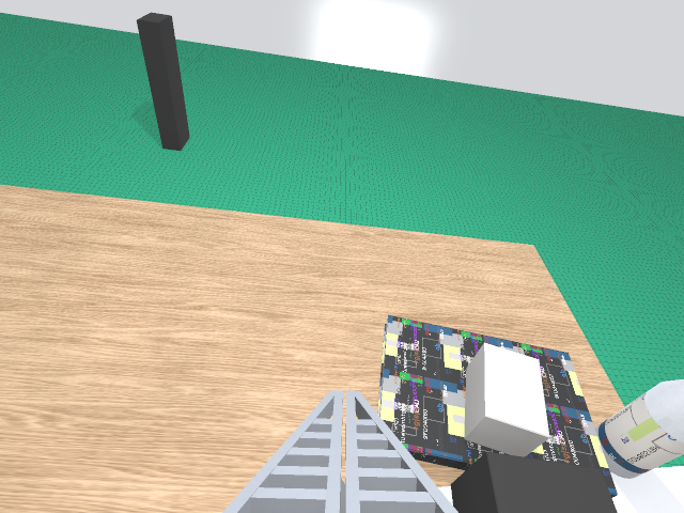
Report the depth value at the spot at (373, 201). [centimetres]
approx. 227.4 cm
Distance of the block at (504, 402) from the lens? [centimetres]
approx. 31.0 cm
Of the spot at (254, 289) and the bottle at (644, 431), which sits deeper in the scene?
the spot at (254, 289)
